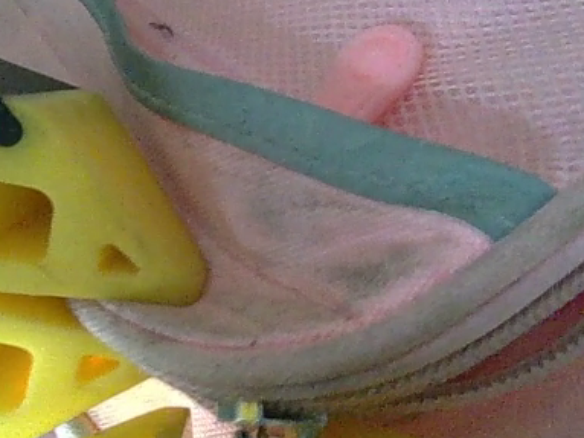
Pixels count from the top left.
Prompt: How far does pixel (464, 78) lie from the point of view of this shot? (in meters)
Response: Pixel (464, 78) sits about 0.094 meters away.

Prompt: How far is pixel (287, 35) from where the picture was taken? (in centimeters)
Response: That's 11.3 centimeters.

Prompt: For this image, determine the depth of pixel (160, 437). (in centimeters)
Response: I'd estimate 7.7 centimeters.

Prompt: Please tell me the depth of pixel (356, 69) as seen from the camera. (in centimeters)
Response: The depth is 10.2 centimeters.

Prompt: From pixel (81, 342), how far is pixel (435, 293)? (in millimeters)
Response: Roughly 49 millimeters in a straight line.

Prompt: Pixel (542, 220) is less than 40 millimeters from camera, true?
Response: no

